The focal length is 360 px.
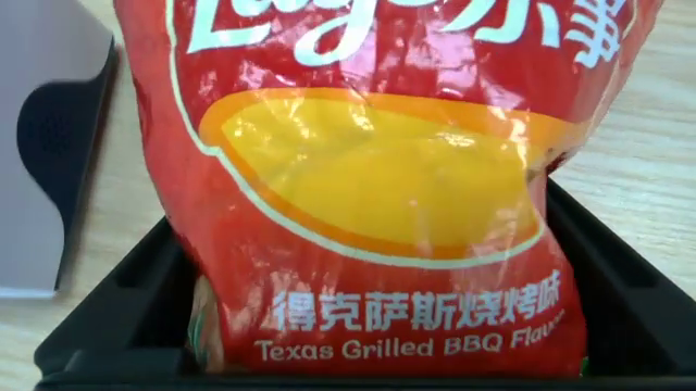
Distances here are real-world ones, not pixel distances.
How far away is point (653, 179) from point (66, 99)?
0.743 feet

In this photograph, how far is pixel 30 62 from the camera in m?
0.113

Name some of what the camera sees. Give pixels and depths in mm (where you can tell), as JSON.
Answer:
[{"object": "scanner", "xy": [45, 141], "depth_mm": 118}, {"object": "chips bag", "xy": [370, 196]}]

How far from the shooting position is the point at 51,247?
12.2 cm

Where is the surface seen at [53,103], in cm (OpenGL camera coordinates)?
(-10.0, 3.1, -12.1)

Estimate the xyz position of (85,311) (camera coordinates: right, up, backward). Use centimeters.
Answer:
(-5.1, -2.3, -6.9)

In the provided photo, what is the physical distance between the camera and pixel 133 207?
0.140 metres

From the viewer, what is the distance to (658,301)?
0.233 ft

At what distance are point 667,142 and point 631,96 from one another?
25 millimetres

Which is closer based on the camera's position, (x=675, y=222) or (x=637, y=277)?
(x=637, y=277)

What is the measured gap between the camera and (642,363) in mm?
67

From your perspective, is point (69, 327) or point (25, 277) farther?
point (25, 277)

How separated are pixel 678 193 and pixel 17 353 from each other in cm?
25.8

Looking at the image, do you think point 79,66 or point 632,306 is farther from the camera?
point 79,66

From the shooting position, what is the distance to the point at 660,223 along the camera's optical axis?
0.459ft

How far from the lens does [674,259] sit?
0.137 meters

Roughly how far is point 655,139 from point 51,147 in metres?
0.231

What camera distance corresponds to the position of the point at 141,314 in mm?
68
